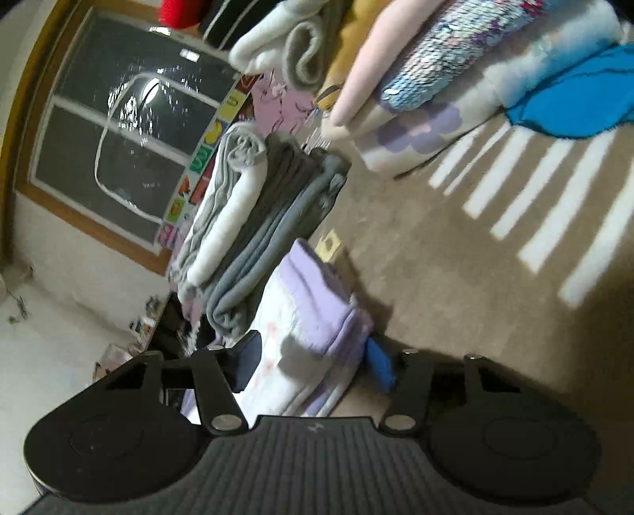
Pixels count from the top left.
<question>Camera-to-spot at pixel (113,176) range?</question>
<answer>Approximately 144.0 cm.</answer>
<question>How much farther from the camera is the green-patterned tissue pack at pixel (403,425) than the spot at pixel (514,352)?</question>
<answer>I can't tell, because I don't see any green-patterned tissue pack.</answer>
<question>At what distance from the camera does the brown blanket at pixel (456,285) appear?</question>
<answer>11.4 cm.</answer>
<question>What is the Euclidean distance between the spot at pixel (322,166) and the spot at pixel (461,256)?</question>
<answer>I'd say 22.3 cm.</answer>
